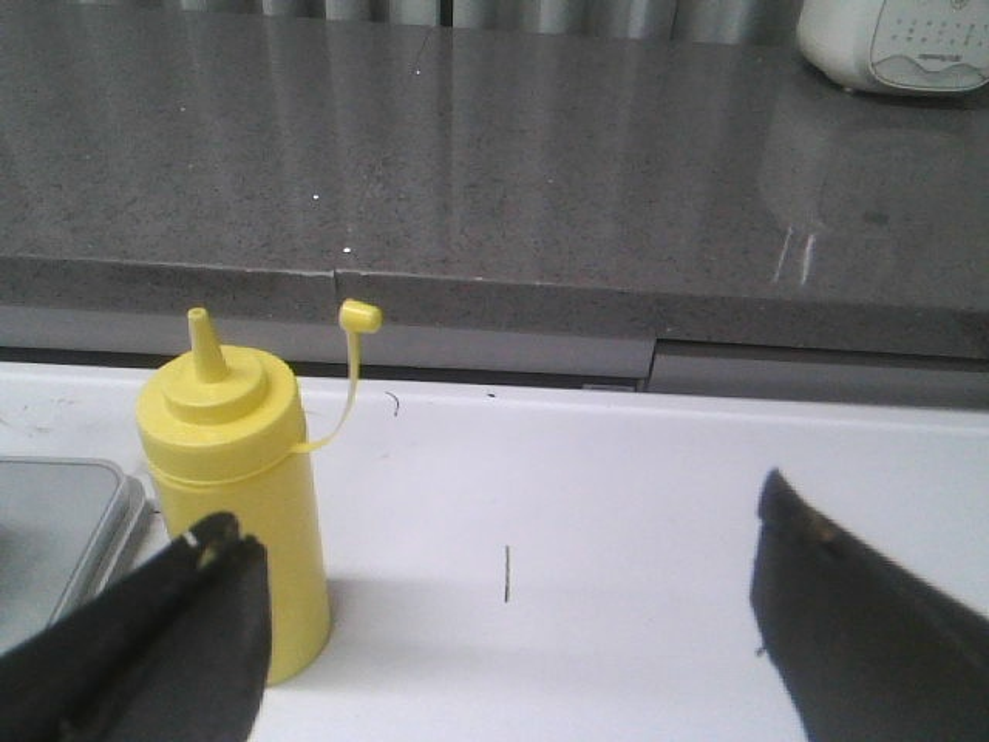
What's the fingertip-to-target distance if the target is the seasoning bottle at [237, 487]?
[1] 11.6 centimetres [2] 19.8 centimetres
[2] 19.8 centimetres
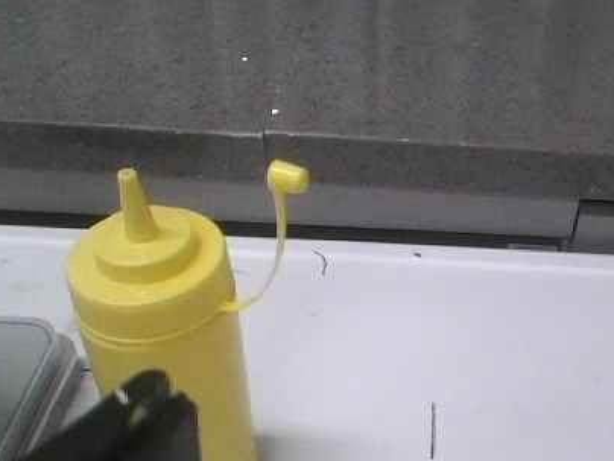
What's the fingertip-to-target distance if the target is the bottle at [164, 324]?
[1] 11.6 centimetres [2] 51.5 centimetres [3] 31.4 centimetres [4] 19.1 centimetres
[4] 19.1 centimetres
